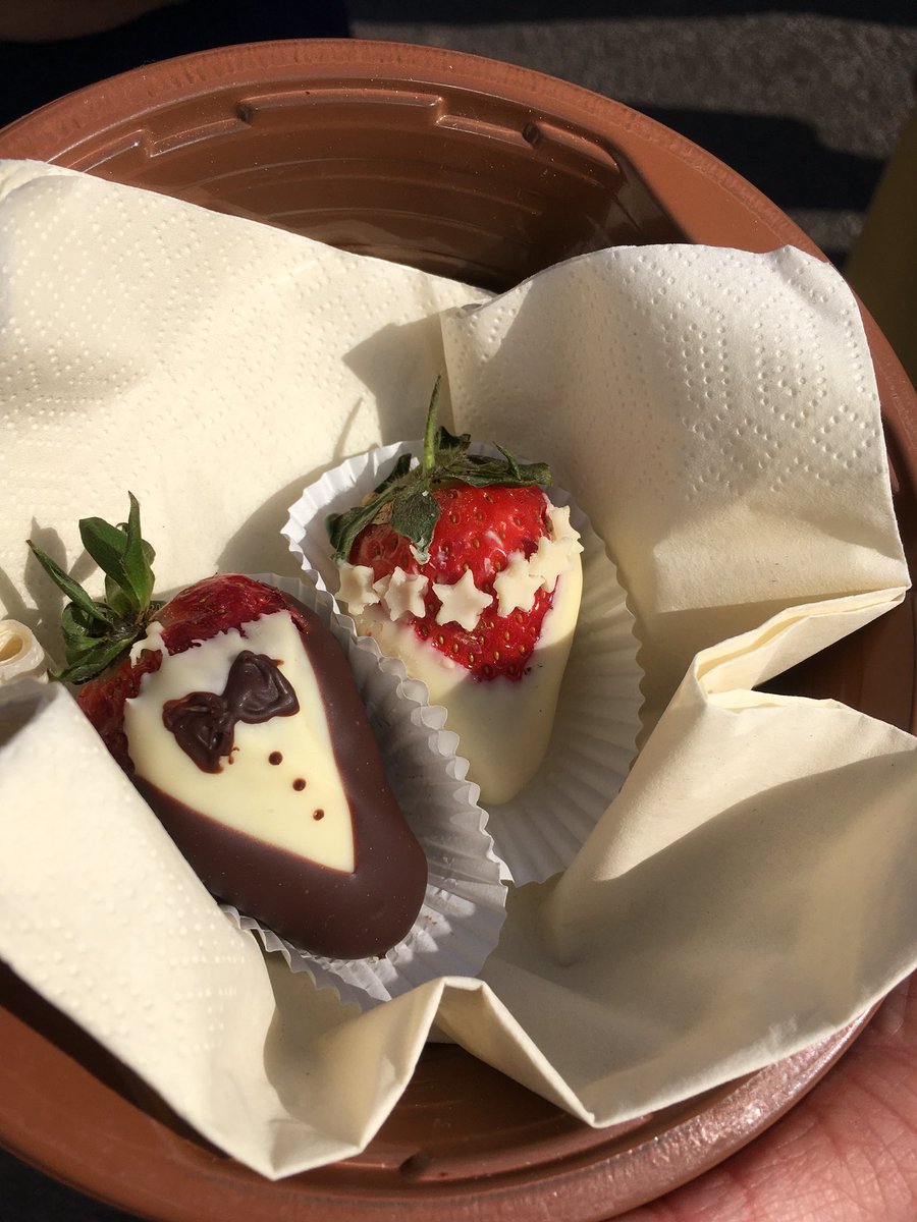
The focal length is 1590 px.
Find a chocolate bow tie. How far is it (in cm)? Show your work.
Pixel: (228, 708)
Edge pixels: (178, 743), (282, 673)
Size in pixels = sqrt((282 - 178)^2 + (743 - 673)^2) = 125 px
Physical size: about 1.5 cm
Distance from the camera = focal length * physical size / size in pixels = 1590 * 1.5 / 125 = 19.1 cm
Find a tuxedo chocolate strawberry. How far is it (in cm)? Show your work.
Pixel: (246, 745)
Edge pixels: (81, 521), (396, 940)
Size in pixels = sqrt((396 - 81)^2 + (940 - 521)^2) = 524 px
Physical size: about 6.7 cm
Distance from the camera = focal length * physical size / size in pixels = 1590 * 6.7 / 524 = 20.3 cm
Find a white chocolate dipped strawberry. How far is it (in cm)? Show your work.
Pixel: (471, 594)
Edge pixels: (434, 392), (526, 781)
Size in pixels = sqrt((526 - 434)^2 + (781 - 392)^2) = 400 px
Physical size: about 5.6 cm
Distance from the camera = focal length * physical size / size in pixels = 1590 * 5.6 / 400 = 22.3 cm
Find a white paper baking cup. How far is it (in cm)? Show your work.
Pixel: (580, 702)
Edge pixels: (360, 456), (612, 796)
Size in pixels = sqrt((612 - 360)^2 + (796 - 456)^2) = 423 px
Physical size: about 6.3 cm
Distance from the camera = focal length * physical size / size in pixels = 1590 * 6.3 / 423 = 23.7 cm
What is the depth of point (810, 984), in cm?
19.0
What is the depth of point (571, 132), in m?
0.23
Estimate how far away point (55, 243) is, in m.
0.21
